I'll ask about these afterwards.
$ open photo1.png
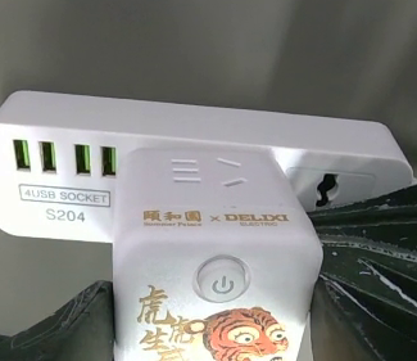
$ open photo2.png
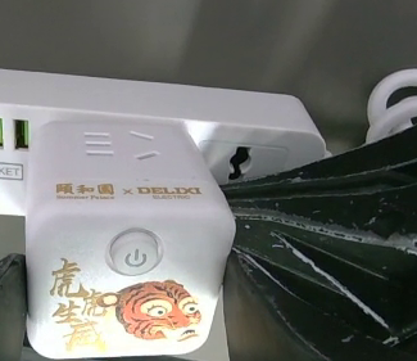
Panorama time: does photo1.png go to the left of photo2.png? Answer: yes
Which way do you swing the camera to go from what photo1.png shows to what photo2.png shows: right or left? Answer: right
